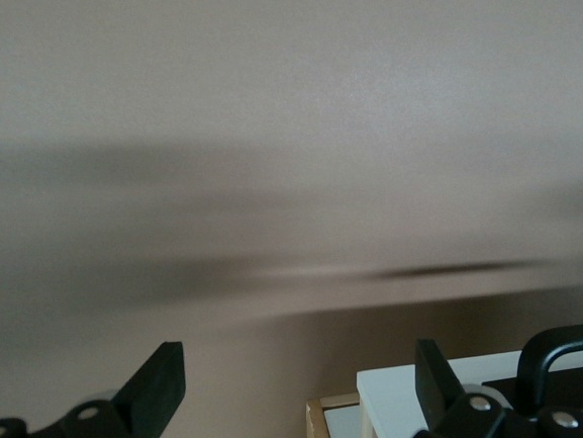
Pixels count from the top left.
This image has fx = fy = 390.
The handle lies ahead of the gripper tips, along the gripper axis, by 4 cm.
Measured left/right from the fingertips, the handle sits 13 cm right.
